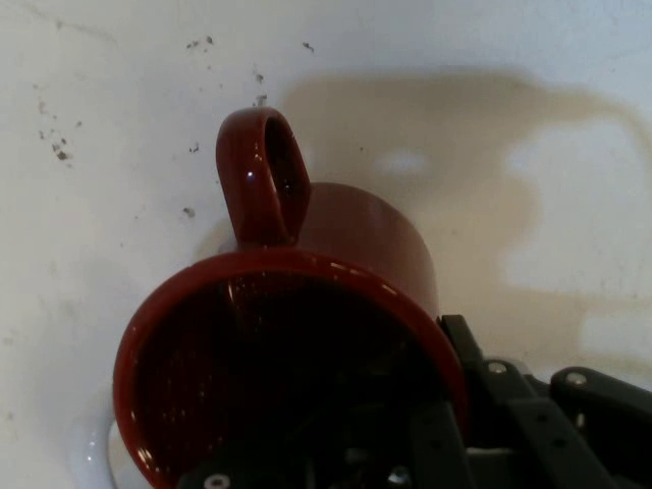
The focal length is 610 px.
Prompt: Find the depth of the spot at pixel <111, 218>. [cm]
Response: 27.9

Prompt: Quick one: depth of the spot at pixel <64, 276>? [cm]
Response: 29.2

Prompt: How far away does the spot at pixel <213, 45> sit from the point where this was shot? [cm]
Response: 24.9

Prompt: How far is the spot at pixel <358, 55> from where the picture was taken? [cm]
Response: 23.8

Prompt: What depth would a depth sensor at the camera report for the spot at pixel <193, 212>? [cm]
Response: 27.0

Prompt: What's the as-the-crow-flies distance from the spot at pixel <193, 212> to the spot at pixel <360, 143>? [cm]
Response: 8.0

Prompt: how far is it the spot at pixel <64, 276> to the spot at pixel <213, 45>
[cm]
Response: 13.0

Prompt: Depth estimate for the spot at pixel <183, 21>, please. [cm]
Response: 24.9

